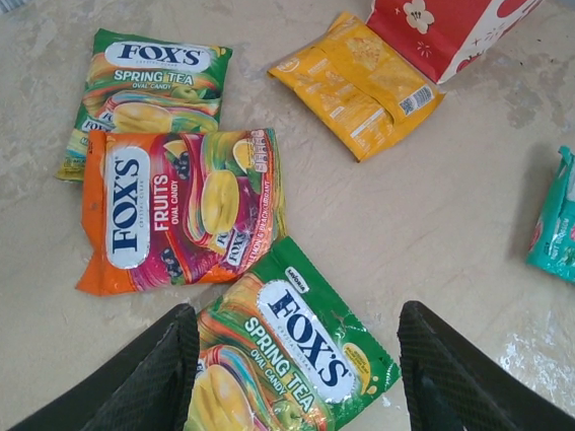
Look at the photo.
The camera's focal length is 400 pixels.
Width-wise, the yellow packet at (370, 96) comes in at 134 millimetres.
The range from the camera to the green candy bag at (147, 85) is 363 millimetres.
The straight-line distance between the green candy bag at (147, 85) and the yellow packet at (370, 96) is 214 millimetres.
